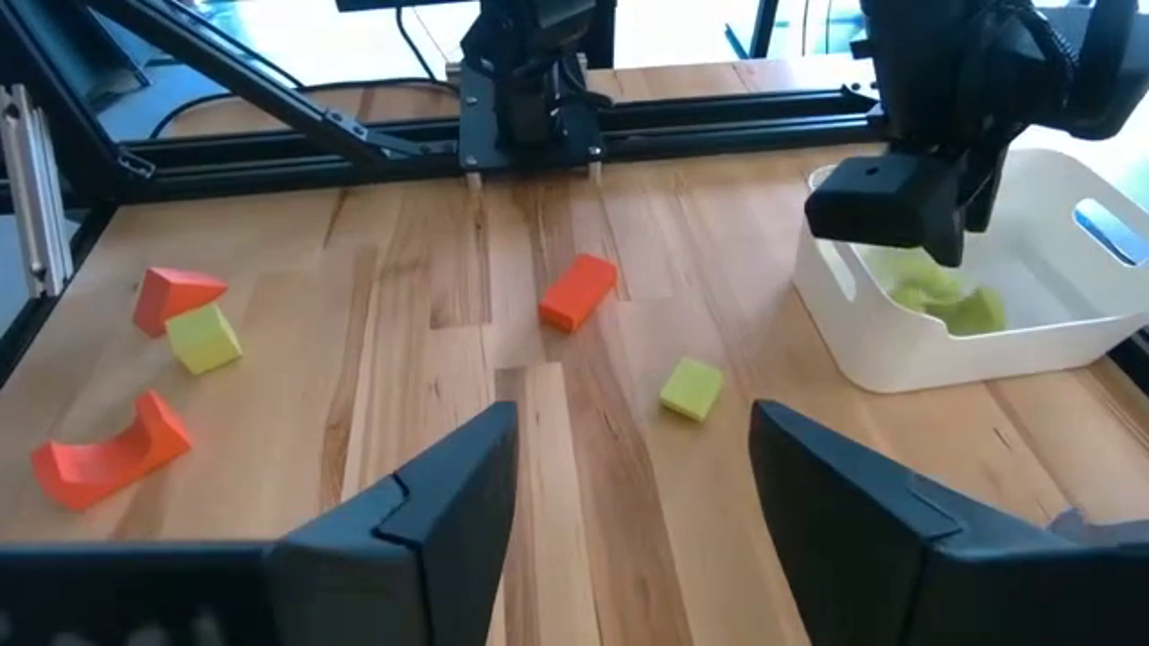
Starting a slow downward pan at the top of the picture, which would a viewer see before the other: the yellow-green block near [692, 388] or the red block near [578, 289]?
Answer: the red block
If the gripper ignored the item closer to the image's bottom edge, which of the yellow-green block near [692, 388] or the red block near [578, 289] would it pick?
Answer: the red block
